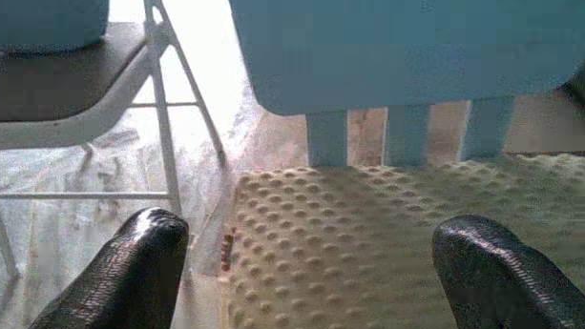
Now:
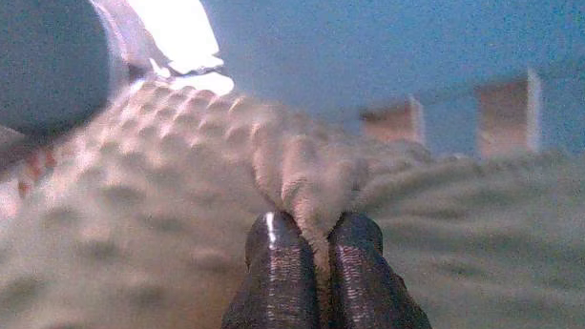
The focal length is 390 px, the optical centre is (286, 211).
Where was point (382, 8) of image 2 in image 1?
[368, 52]
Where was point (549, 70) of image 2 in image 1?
[468, 107]
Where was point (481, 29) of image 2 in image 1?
[431, 76]
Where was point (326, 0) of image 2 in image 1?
[330, 41]
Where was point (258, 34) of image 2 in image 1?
[275, 57]
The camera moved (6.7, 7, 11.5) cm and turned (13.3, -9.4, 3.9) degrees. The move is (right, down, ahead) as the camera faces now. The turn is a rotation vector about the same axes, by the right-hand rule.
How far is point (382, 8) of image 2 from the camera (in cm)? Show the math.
In image 1: (368, 52)
Lens distortion: small
Corrected for the turn = (368, 52) rotated by (-13.3, 9.4, -3.9) degrees = (422, 138)
Disparity in y = 138 - 8 = 130 px
Pixels from centre = 138 - 211 = -73 px
Depth = (focal length × move down - pixels from centre × move ahead) / disparity = (390 × 7 - (-73) × 11.5) / 130 = (2730 - (-839.5)) / 130 = 3569.5 / 130 = 27.5 cm
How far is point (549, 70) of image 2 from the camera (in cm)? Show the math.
In image 1: (468, 107)
Lens distortion: small
Corrected for the turn = (468, 107) rotated by (-13.3, 9.4, -3.9) degrees = (539, 180)
Disparity in y = 180 - 70 = 110 px
Pixels from centre = 180 - 211 = -31 px
Depth = (focal length × move down - pixels from centre × move ahead) / disparity = (390 × 7 - (-31) × 11.5) / 110 = (2730 - (-356.5)) / 110 = 3086.5 / 110 = 28.1 cm
